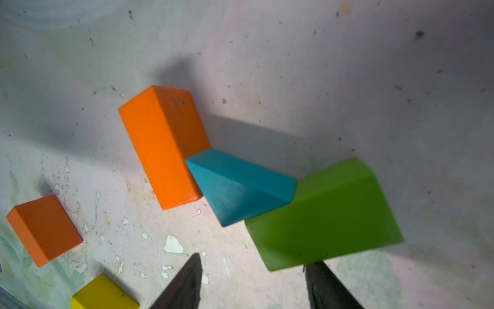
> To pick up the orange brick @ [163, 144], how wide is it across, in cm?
4.2cm
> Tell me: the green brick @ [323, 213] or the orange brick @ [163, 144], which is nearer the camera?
the green brick
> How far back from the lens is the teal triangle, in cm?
8.7cm
